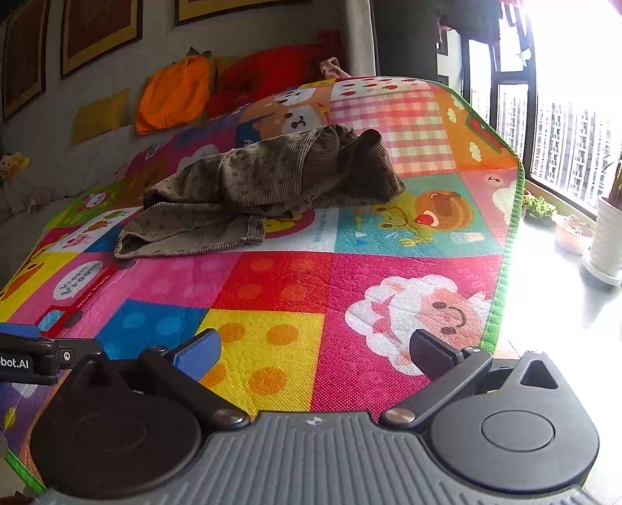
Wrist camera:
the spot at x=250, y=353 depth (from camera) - 194 millimeters
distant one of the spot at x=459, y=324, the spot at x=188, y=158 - the spot at x=188, y=158
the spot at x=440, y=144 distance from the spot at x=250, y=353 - 416 millimeters
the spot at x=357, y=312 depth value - 225 millimeters
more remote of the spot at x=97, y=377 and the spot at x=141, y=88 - the spot at x=141, y=88
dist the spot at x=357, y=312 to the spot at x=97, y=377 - 187 millimeters
